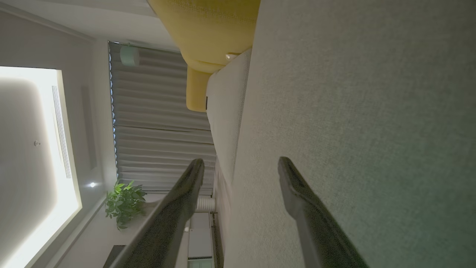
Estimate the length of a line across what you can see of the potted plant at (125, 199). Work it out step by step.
Real size: about 69.5 cm
Endpoints: (124, 184), (127, 222)
Size in pixels = sqrt((127 - 124)^2 + (222 - 184)^2) = 38 px
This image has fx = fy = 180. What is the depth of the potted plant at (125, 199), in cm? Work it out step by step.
Distance from the camera = focal length * real size / size in pixels = 180 * 69.5 / 38 = 329.2 cm
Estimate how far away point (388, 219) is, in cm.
10.6
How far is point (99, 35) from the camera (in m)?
2.67
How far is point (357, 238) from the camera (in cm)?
12.2
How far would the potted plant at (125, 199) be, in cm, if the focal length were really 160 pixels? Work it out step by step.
Distance from the camera = focal length * real size / size in pixels = 160 * 69.5 / 38 = 292.6 cm
